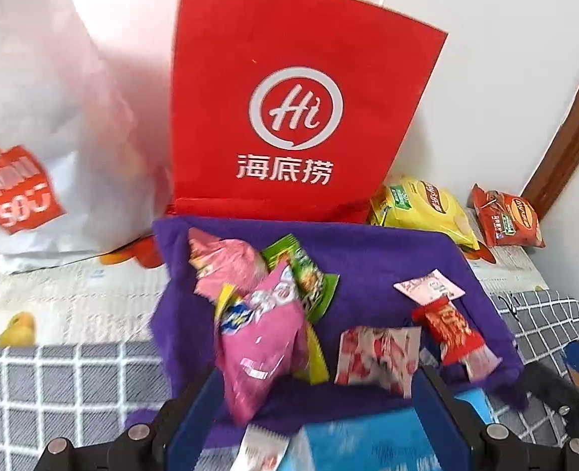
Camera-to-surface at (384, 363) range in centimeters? It's roughly 22.9 centimeters from the lens.
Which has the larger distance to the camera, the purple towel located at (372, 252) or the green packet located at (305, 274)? Farther: the purple towel
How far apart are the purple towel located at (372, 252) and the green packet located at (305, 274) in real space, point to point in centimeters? They're about 12.5 centimeters apart.
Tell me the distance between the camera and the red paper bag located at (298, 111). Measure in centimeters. 26.8 centimeters or so.
